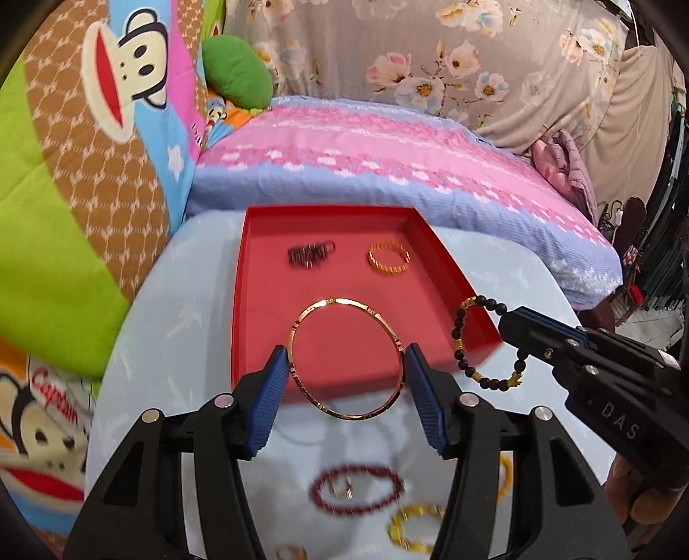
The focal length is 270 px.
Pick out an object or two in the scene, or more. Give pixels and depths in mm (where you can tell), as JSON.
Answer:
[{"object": "thin gold bangle", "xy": [347, 357]}, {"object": "red tray", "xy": [254, 301], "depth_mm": 277}, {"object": "red bead bracelet", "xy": [358, 489]}, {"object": "gold ring bracelet", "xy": [388, 256]}]

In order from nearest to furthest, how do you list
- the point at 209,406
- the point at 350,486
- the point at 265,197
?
the point at 209,406 < the point at 350,486 < the point at 265,197

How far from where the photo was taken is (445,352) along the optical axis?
26.1 centimetres

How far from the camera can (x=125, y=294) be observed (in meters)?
0.237

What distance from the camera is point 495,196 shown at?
0.531m

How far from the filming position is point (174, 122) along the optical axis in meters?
0.311

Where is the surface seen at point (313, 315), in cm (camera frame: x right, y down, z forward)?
(-3.3, 3.7, 27.6)

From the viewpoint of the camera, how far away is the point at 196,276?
28.8 centimetres

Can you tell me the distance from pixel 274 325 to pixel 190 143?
1.257 ft

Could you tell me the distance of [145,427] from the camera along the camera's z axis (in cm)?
5.5

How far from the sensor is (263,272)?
307 mm

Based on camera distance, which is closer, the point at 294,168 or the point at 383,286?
the point at 383,286

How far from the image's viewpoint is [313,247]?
326 millimetres

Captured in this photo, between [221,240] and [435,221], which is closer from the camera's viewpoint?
[221,240]

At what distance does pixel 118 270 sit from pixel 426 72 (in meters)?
1.212

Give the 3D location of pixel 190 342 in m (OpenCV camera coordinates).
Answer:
(-0.154, 0.062, 0.229)

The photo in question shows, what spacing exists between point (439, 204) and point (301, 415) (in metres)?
0.414

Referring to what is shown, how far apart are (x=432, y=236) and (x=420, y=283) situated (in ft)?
0.211
